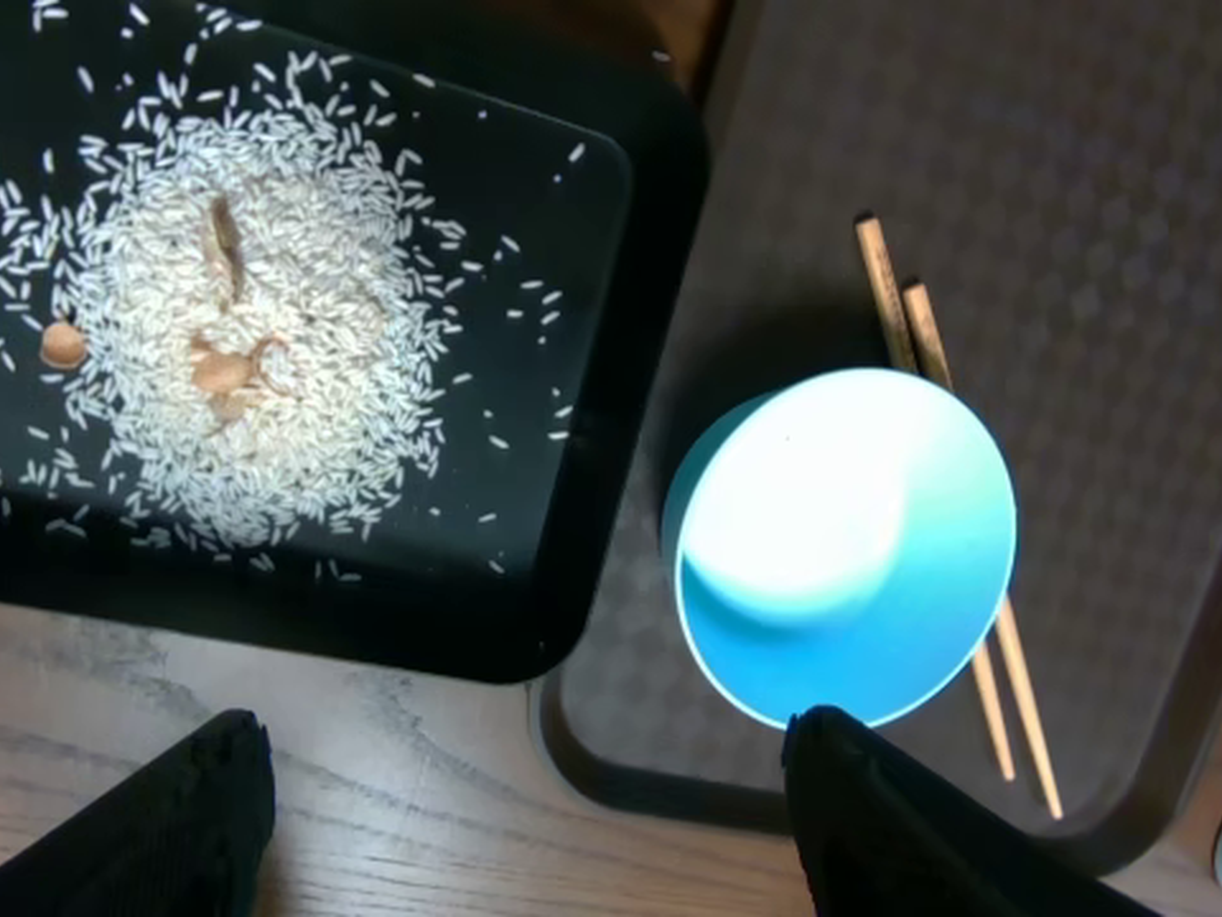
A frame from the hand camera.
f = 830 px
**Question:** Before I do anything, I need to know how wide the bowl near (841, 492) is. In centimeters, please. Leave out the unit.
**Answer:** 11.4

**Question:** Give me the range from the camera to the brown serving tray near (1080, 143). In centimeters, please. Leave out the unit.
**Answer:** 30.7

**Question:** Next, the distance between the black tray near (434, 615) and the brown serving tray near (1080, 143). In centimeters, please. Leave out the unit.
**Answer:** 29.6

